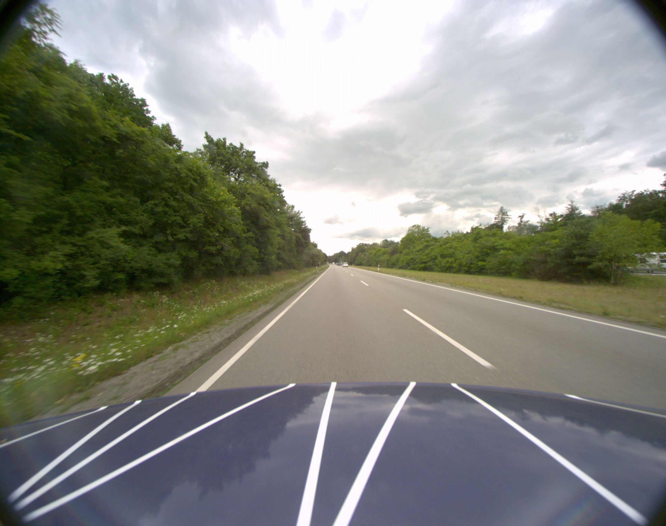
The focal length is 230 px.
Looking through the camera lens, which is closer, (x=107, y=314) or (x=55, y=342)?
(x=55, y=342)

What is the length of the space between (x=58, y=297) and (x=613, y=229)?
26.5 m

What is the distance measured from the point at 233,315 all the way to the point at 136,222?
451cm

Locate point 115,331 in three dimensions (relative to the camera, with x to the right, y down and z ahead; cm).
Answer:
(-581, 175, 621)

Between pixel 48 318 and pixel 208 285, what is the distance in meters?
6.51

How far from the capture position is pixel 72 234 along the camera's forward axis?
6.35 metres

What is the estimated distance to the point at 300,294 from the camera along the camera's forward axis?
1273cm

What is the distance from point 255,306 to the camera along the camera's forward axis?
9.31 metres

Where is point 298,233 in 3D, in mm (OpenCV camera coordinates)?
(-6301, -5563, 40635)

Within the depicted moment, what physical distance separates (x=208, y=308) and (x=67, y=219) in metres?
5.08

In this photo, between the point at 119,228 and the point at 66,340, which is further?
the point at 119,228

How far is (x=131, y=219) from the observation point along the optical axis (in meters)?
7.94

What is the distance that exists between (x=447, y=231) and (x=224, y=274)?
46.0 m

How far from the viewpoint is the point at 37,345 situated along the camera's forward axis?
4.57m

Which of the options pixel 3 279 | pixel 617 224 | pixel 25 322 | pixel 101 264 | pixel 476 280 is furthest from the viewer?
pixel 476 280

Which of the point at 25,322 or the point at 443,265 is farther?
the point at 443,265

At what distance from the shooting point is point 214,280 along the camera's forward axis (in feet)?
47.0

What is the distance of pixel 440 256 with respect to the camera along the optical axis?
38920 millimetres

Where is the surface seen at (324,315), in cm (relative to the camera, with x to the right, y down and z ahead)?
(-30, 159, 753)

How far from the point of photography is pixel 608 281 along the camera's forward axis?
1654 cm

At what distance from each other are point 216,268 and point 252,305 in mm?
5232

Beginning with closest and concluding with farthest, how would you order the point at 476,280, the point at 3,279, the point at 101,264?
the point at 3,279 → the point at 101,264 → the point at 476,280

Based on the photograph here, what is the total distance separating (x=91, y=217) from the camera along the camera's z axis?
6.30m
